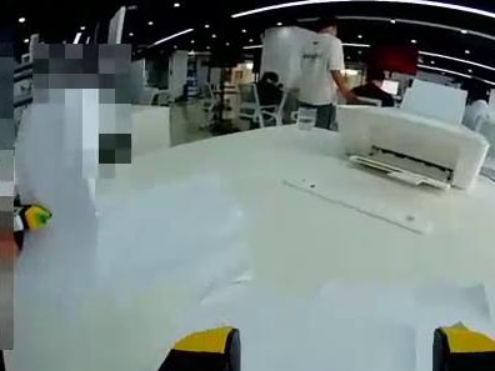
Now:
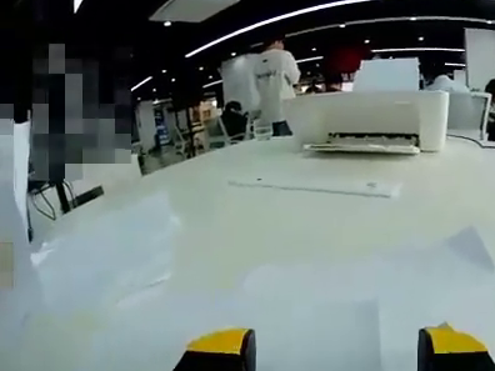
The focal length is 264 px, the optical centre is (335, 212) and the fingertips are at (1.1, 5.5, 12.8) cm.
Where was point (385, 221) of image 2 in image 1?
[418, 259]
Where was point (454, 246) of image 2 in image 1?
[465, 294]
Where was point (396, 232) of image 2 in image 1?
[426, 272]
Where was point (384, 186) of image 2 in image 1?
[419, 222]
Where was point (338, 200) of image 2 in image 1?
[381, 229]
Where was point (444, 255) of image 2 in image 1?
[457, 299]
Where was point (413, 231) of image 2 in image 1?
[438, 273]
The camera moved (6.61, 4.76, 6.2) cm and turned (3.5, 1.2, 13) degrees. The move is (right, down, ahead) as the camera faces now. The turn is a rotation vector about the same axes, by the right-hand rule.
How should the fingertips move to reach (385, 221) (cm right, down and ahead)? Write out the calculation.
Match in image 1: (418, 259)
Lens distortion: too large to triangulate
Depth ~ 26.2 cm
Right of the camera = (x - centre x) * depth / focal length = (385 - 335) * 26.2 / 264 = 5.0 cm
Down from the camera = (y - centre y) * depth / focal length = (221 - 212) * 26.2 / 264 = 0.9 cm
From the fingertips = (right, down, depth) - fingertips = (5.0, 0.9, 26.2) - (1.1, 5.5, 12.8) = (3.9, -4.6, 13.4) cm
Between the fingers? no
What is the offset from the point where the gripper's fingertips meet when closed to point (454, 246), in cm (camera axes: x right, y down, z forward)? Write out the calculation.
Match in image 1: (465, 294)
Lens distortion: too large to triangulate
Depth ~ 20.8 cm
Right of the camera ~ 10.1 cm
Down from the camera ~ 2.9 cm
From the fingertips = (right, down, depth) - fingertips = (10.1, 2.9, 20.8) - (1.1, 5.5, 12.8) = (9.0, -2.6, 8.0) cm
Between the fingers? no
